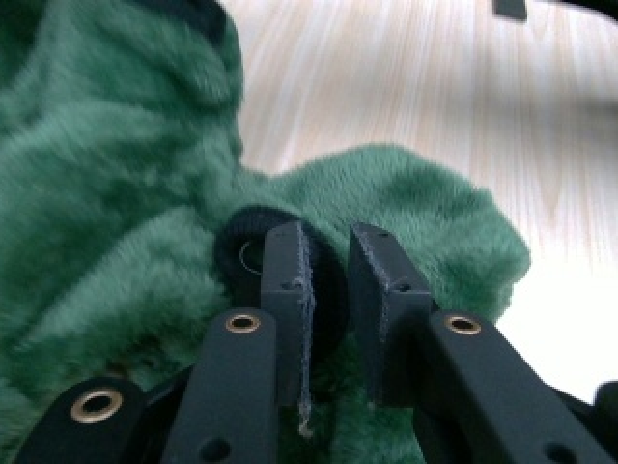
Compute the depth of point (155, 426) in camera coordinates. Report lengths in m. 0.061 m
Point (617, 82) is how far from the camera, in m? 0.263 m
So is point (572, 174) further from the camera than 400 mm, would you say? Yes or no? no
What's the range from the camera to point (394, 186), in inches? 4.8 in
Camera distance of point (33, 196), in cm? 10.5 cm
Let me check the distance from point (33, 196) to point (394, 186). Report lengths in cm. 9.7 cm
